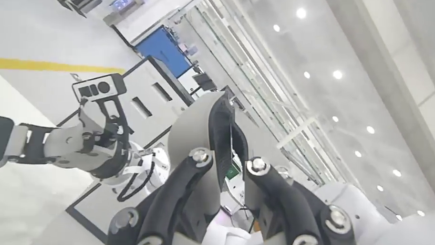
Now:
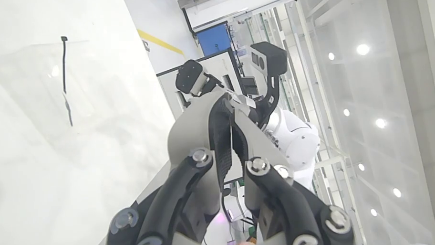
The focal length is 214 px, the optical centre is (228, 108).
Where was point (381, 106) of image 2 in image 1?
[332, 59]
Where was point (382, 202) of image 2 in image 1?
[361, 142]
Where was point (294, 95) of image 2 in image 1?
[255, 75]
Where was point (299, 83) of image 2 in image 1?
[257, 62]
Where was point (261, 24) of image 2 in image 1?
[200, 17]
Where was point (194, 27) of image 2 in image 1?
[131, 41]
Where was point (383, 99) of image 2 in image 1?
[330, 53]
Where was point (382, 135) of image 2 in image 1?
[342, 84]
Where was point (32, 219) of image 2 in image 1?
out of view
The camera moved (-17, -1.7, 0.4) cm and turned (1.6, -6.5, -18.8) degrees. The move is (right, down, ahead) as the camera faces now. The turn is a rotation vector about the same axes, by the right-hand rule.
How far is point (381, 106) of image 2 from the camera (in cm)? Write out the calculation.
In image 1: (332, 59)
Lens distortion: small
With the camera's turn undone = (332, 59) rotated by (-1.6, 6.5, 18.8) degrees = (373, 104)
Disparity in x = 373 - 381 = -8 px, too small to triangulate
Depth by eye ≈ 380.9 cm
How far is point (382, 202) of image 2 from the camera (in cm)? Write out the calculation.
In image 1: (361, 142)
Lens distortion: small
With the camera's turn undone = (361, 142) rotated by (-1.6, 6.5, 18.8) degrees = (377, 200)
Disparity in x = 377 - 382 = -5 px, too small to triangulate
Depth by eye ≈ 446.3 cm
